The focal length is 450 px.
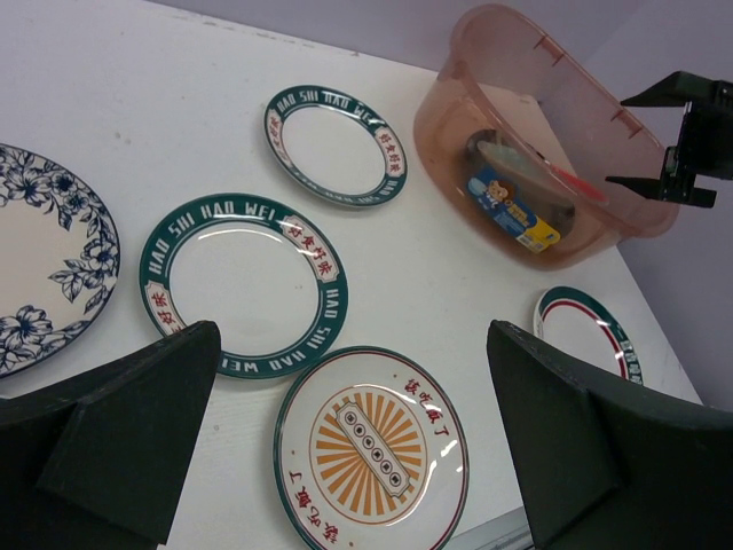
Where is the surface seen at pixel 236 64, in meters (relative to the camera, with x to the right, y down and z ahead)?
(-0.176, -0.285, 0.585)

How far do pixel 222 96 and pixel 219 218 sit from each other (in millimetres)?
190

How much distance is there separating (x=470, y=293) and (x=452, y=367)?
112mm

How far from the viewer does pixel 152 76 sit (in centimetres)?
51.4

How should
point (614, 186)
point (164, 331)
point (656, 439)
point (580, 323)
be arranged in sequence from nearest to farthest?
point (656, 439)
point (164, 331)
point (580, 323)
point (614, 186)

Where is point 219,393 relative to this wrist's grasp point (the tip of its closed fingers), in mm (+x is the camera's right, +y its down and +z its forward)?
(-125, 82, 237)

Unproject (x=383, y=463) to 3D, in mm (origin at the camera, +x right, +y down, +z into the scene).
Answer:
(13, 172, 421)

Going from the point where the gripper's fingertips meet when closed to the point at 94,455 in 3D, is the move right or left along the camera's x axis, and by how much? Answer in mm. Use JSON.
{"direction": "left", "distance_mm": 46}

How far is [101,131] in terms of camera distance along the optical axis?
1.484 feet

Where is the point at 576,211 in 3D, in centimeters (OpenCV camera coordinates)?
(25.2, -8.4, 54.1)

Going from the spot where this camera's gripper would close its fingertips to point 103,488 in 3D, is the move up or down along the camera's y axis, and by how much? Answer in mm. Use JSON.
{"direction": "down", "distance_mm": 24}

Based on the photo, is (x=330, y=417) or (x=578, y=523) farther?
(x=330, y=417)

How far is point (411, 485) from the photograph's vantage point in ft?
1.39

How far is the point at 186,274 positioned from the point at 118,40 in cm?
31.7

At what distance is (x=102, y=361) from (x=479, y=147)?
47.3 cm

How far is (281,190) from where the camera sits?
0.52 metres

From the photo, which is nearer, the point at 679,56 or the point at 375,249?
the point at 375,249

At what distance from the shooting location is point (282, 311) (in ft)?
1.46

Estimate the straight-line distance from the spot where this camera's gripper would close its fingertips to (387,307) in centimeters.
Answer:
36.3

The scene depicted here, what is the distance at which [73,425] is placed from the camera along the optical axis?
0.08 m

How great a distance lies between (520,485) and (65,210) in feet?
1.40

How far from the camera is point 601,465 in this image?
3.09 inches

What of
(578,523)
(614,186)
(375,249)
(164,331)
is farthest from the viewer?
(614,186)

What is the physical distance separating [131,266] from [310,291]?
170 millimetres

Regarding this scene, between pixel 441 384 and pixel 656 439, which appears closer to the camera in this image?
pixel 656 439

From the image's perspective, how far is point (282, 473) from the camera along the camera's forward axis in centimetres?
36.3

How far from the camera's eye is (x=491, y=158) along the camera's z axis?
557 millimetres
